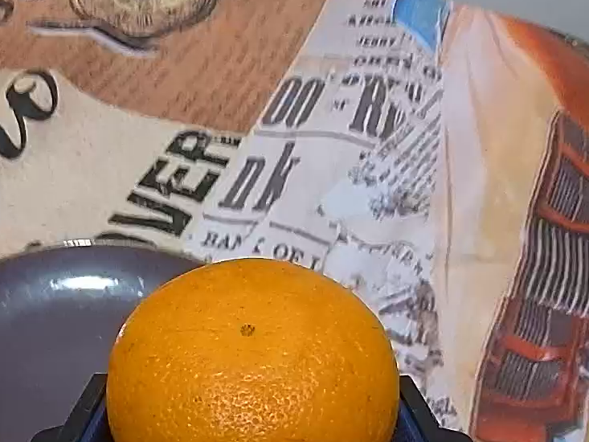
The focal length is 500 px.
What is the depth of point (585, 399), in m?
0.173
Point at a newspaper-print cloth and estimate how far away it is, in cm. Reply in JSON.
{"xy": [443, 157], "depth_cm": 26.1}
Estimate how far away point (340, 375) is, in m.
0.085
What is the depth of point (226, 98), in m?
0.321
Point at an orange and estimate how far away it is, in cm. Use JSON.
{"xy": [251, 378], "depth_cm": 8.3}
